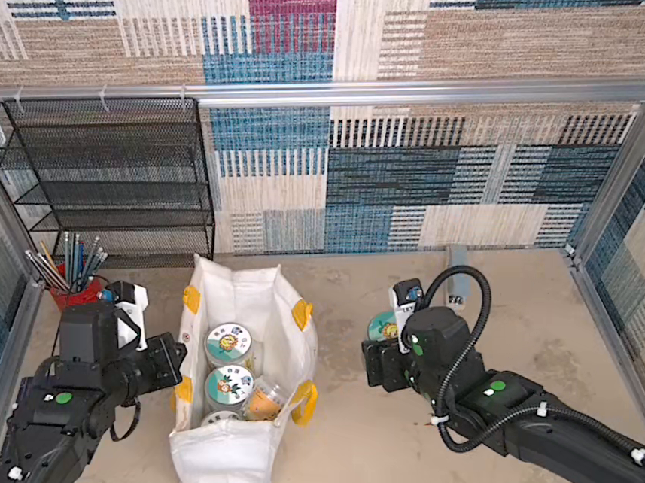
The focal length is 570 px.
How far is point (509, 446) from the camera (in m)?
0.591
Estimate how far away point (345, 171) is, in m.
1.115
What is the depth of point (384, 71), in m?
0.955
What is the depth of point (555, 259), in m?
1.240
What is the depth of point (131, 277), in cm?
120.6
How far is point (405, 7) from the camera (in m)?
0.870
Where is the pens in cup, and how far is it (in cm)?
(80, 268), 106.6 cm
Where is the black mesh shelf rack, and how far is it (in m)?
(68, 165), 1.090 m
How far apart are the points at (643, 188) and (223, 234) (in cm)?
81.4
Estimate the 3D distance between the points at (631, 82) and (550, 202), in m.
0.274
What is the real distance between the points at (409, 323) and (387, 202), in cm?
56.2
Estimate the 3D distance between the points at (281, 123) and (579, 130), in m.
0.547
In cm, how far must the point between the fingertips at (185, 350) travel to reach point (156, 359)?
10.3
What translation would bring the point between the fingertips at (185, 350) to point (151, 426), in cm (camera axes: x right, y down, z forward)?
-2.7, 9.2, -9.0
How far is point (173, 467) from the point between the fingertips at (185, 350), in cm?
16.6
